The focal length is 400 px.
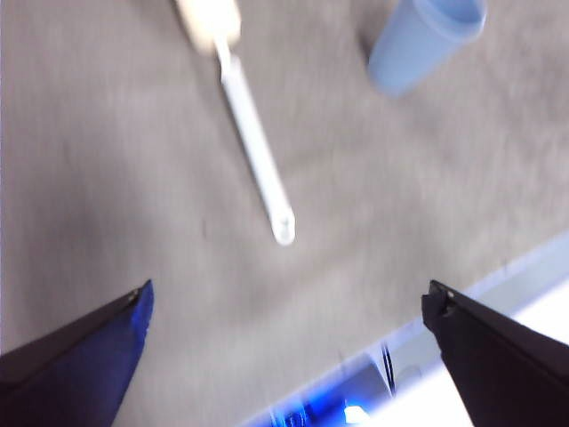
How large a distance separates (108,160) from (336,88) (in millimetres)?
250

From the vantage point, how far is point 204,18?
1.228 feet

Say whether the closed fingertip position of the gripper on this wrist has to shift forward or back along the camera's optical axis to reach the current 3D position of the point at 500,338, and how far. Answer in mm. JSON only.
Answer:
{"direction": "back", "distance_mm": 38}

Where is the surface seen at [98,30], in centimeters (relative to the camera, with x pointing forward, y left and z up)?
(37.5, 17.9, 17.0)

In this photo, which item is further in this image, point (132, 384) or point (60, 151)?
point (60, 151)

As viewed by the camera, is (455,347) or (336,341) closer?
(455,347)

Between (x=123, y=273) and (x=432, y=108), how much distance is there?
38.6 cm

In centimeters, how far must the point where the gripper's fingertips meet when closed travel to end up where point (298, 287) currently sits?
21.9

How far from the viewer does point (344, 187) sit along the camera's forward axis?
40.3cm

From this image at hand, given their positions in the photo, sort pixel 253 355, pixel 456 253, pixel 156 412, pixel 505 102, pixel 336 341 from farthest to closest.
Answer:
pixel 505 102, pixel 456 253, pixel 336 341, pixel 253 355, pixel 156 412

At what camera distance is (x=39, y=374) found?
8.0 centimetres

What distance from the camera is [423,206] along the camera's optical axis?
42.7cm

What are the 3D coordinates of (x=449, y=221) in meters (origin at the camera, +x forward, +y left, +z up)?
(0.432, -0.168, -0.008)

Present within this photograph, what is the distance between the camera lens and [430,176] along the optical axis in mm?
446

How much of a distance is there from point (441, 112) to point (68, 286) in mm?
430

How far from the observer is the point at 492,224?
0.45 metres

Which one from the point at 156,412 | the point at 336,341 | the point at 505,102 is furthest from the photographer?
the point at 505,102

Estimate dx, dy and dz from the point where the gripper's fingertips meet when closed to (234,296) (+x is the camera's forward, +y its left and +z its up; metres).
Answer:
(0.195, 0.046, -0.040)

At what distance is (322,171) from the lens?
401 millimetres

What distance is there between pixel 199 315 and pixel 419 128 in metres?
0.32

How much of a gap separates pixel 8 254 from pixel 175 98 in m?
0.19

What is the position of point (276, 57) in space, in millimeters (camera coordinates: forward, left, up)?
(437, 17, 169)

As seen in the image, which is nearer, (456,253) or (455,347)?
(455,347)

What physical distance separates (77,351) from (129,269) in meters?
0.23

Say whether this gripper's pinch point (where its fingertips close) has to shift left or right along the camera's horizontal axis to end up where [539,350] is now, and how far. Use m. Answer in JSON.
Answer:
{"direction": "right", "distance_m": 0.054}

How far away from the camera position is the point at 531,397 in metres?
0.09

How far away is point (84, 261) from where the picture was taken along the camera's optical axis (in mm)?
300
